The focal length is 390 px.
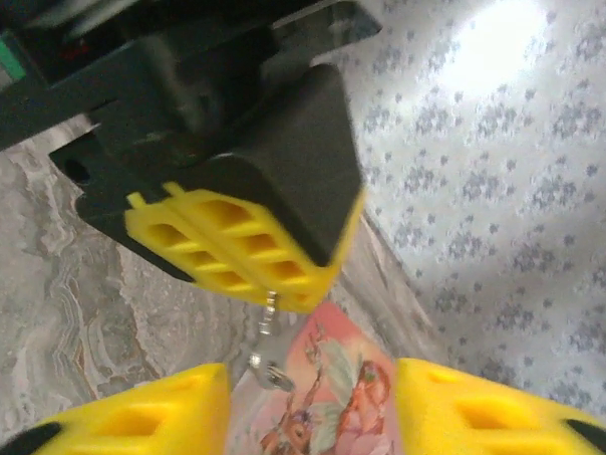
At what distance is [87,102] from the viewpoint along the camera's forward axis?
63 millimetres

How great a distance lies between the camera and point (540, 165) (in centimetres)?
48.6

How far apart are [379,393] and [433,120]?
0.403 metres

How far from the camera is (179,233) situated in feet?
0.315

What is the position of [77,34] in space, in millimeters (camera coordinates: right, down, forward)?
(-37, -31, 64)

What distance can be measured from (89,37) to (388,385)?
1.022ft

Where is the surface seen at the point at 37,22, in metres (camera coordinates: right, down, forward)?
(-0.042, -0.032, 0.062)

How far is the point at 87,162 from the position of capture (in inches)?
3.11

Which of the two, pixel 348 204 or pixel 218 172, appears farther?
pixel 348 204

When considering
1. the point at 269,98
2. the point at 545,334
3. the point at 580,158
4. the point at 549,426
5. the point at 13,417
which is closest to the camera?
the point at 549,426

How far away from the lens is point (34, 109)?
2.64 inches

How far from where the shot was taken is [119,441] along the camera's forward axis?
60mm

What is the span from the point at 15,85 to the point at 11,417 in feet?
0.788

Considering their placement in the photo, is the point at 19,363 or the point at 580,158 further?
the point at 580,158

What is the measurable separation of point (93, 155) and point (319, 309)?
0.252m

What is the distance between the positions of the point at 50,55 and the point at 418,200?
56.6cm

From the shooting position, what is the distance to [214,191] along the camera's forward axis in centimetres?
7.4

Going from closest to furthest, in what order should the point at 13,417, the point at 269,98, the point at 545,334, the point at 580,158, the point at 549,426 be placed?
the point at 549,426
the point at 269,98
the point at 13,417
the point at 580,158
the point at 545,334

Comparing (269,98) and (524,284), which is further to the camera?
(524,284)

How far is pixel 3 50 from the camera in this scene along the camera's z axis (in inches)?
2.45

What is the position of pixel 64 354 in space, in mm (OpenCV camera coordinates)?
(-158, 84, 259)

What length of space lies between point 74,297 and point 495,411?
292mm

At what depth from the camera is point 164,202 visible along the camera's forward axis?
8.0 cm
